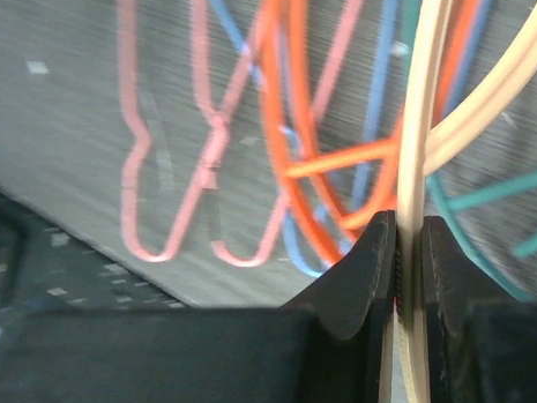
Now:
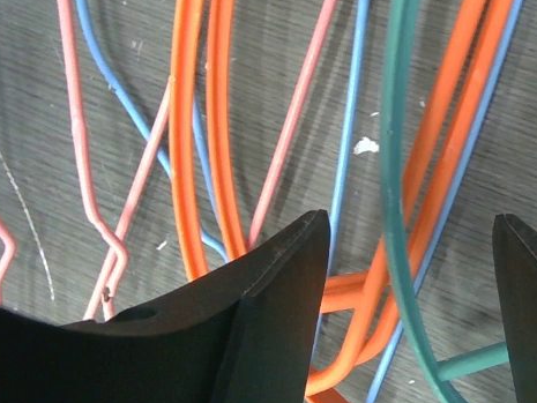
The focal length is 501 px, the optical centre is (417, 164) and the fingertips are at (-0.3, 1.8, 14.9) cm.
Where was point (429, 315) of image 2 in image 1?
[444, 180]
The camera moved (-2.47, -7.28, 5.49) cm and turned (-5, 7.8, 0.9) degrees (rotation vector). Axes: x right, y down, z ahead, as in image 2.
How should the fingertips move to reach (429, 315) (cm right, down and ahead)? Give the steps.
Same point in image 1: (444, 180)
Lens distortion: small
With the camera's turn undone = (444, 180) rotated by (5, -7.8, -0.9) degrees = (376, 136)
Shift in y = 136 - 315 = -179 px
Pixels from centre = 136 - 164 = -28 px
Depth = (focal length * move down - pixels from centre * move ahead) / shift = (501 * (-7.28) - (-28) * 5.49) / (-179) = (-3647.28 - (-153.72)) / (-179) = -3493.56 / (-179) = 19.5 cm
Right of the camera = (x - centre x) * depth / focal length = (429 - 417) * 19.5 / 501 = 0.5 cm
Down from the camera = (y - centre y) * depth / focal length = (315 - 164) * 19.5 / 501 = 5.9 cm
Offset = (right, down, depth) - fingertips = (0.5, 5.9, 19.5) - (-0.3, 1.8, 14.9) = (0.8, 4.1, 4.6) cm
Would the fingertips close on that exact spot? no
